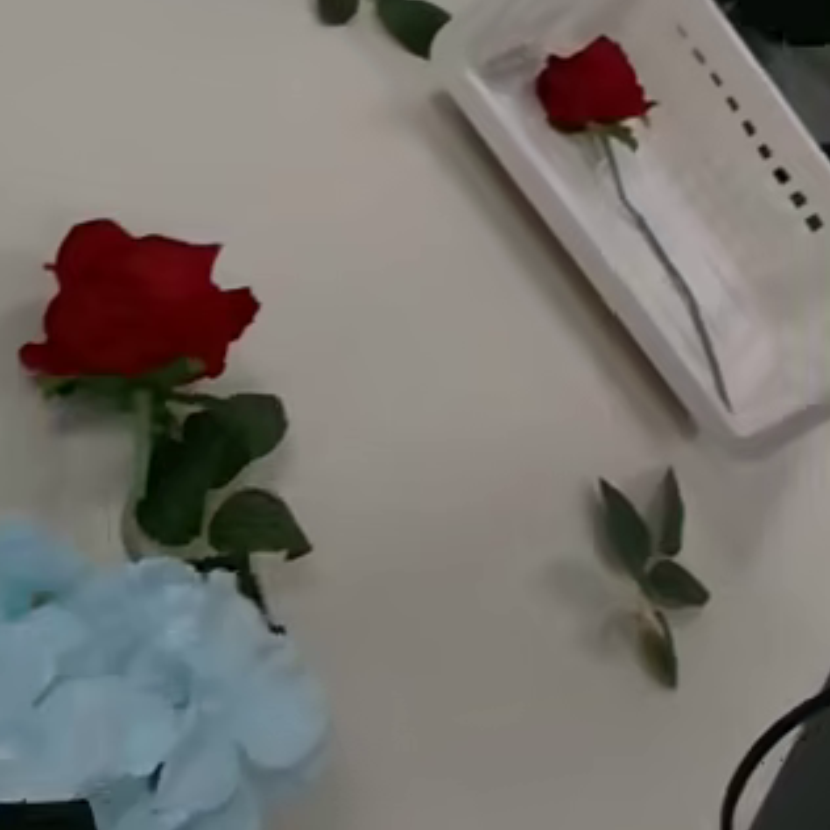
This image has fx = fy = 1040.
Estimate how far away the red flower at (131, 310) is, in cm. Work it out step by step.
Actual size: about 7.1 cm
Endpoints: (60, 294), (239, 335)
Size in pixels = sqrt((239 - 60)^2 + (335 - 294)^2) = 184 px
Depth = focal length * actual size / size in pixels = 1040 * 7.1 / 184 = 40.1 cm
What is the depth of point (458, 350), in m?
0.61
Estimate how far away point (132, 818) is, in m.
0.27
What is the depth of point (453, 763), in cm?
47.6
